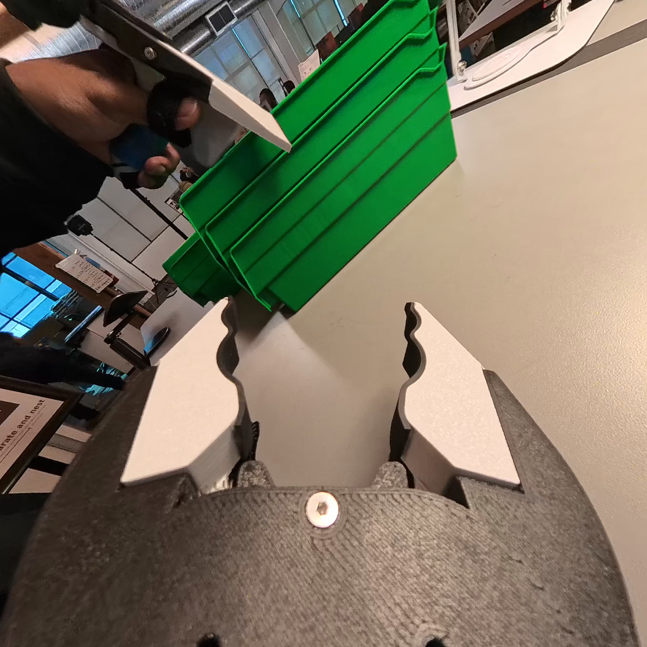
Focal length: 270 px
Q1. How distant is the framed sign at column 21, row 434 from the small white card at column 87, row 275?
A1. 217.9 centimeters.

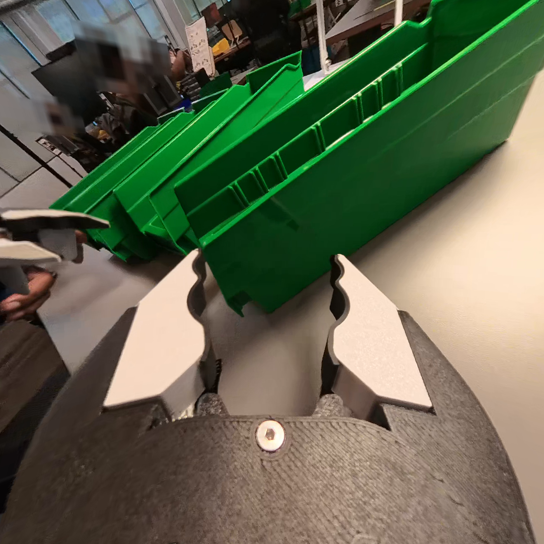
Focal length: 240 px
Q2. How distant is the narrow bin at column 355, row 212 from the surface at column 46, row 279?
A2. 35.9 centimeters.

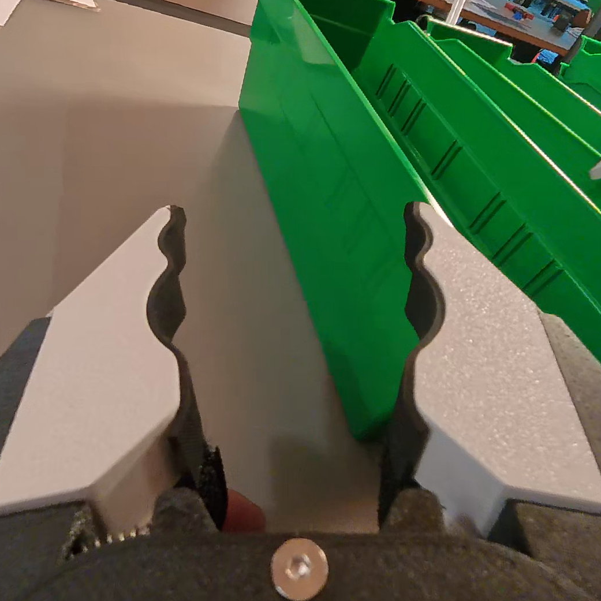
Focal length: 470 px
Q3. How distant is the surface at column 510, row 242 from the surface at column 416, row 10?
A3. 204.0 centimeters.

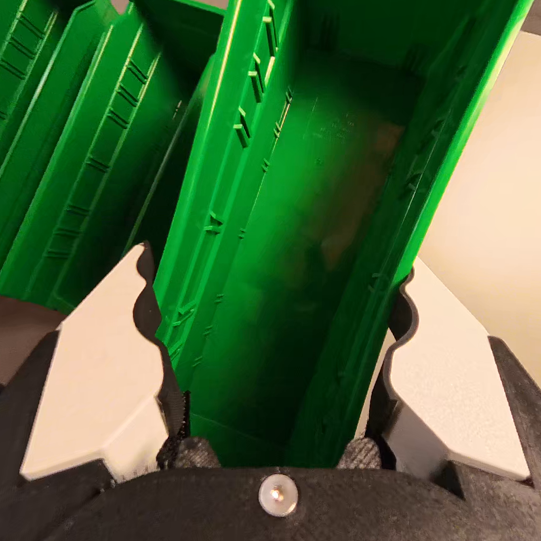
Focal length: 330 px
Q4. How distant is the lifted green bin at column 332, row 144 from the surface at column 476, row 155?
A4. 17.2 centimeters.

